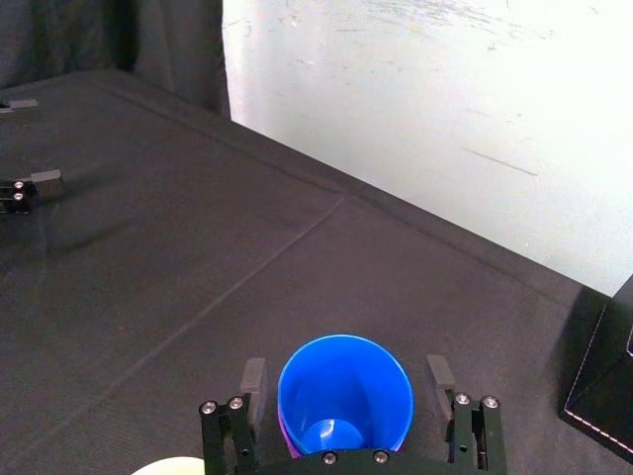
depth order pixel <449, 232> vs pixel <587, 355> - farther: Pixel <449, 232>.
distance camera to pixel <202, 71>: 76.6 cm.
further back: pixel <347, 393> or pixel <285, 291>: Pixel <285, 291>.
